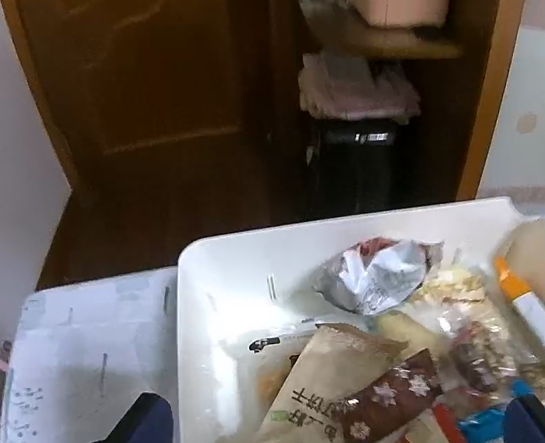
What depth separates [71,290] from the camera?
1.403 ft

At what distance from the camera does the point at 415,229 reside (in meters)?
0.35

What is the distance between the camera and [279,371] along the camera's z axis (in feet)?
0.97

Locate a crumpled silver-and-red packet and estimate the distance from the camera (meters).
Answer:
(370, 273), 0.305 meters

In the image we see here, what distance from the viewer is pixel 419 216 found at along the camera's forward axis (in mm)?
337

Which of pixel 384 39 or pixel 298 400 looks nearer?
pixel 298 400

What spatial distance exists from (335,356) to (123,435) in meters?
0.21

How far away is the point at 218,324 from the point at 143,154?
1.28 meters

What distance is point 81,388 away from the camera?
342mm

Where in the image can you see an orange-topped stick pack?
(535, 307)

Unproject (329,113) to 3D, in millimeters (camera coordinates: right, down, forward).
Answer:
(136, -270, 1023)

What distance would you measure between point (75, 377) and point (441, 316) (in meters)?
0.34

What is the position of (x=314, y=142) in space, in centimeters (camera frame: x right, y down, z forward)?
(11.2, -22.2, 116.8)

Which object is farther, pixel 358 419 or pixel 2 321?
pixel 2 321

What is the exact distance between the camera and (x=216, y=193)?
1.53m

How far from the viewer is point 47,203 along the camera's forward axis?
1.36 meters

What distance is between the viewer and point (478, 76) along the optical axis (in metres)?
0.70

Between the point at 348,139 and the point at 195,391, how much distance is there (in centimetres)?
90.1

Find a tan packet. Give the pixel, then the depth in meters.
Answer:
(322, 385), 0.266 meters

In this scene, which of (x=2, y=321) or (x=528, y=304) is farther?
(x=2, y=321)

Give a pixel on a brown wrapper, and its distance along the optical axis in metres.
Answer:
(390, 396), 0.247 metres
